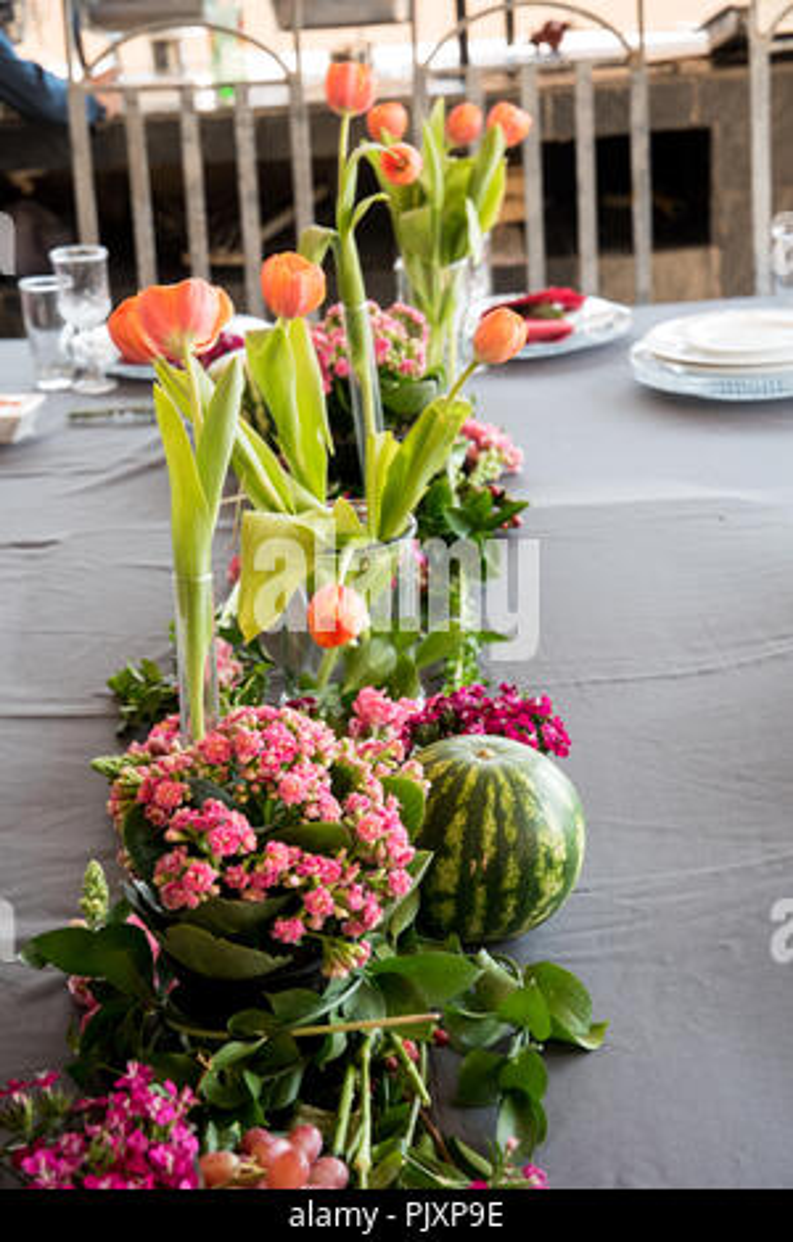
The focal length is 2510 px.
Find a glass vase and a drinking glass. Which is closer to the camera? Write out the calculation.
Glass vase: at (379, 595), depth ≈ 210.0 cm
Drinking glass: at (85, 310), depth ≈ 333.0 cm
Compare the depths: 210.0 < 333.0
Answer: glass vase
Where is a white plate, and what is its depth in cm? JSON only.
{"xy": [149, 371], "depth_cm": 338.3}
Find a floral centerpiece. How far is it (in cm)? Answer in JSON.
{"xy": [265, 841], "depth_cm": 167.2}
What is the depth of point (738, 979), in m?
1.836
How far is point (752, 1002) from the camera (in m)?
1.808
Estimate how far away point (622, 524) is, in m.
2.745
